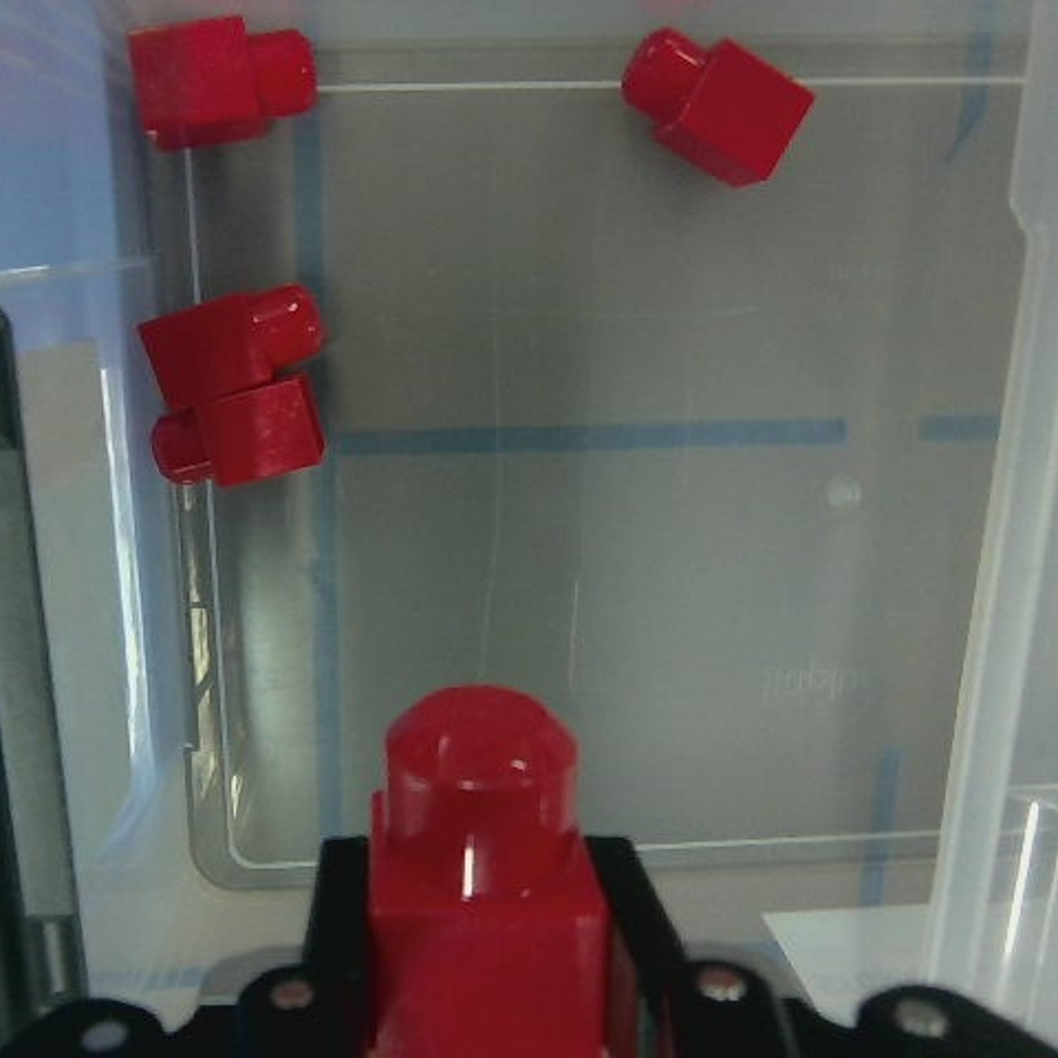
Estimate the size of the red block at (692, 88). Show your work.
Physical span ≈ 5.9 cm
Edges: (635, 54), (787, 147)
Apparent span = √((787 − 635)² + (147 − 54)²) = 178 px
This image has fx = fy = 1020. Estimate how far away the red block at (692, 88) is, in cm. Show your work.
Depth = focal length × physical span ÷ apparent span = 1020 × 5.9 ÷ 178 = 33.8 cm
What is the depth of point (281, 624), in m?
0.408
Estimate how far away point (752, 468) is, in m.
0.401
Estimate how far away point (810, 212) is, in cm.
37.7
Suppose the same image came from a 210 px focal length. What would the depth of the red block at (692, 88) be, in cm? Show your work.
Depth = focal length × physical span ÷ apparent span = 210 × 5.9 ÷ 178 = 7.0 cm
